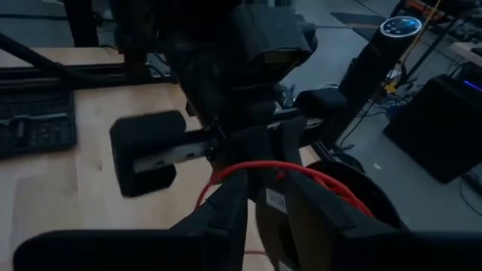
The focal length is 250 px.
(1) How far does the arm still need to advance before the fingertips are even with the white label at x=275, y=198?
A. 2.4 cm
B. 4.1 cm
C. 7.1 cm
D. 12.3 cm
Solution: B. 4.1 cm
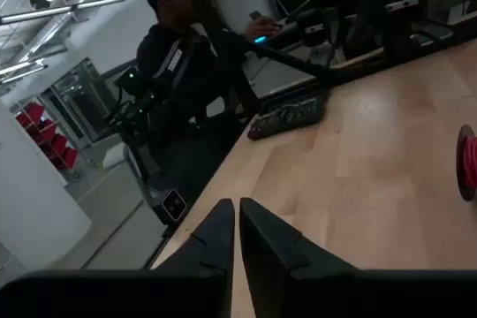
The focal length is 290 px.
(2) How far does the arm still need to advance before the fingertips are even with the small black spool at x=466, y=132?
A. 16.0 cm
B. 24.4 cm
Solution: A. 16.0 cm
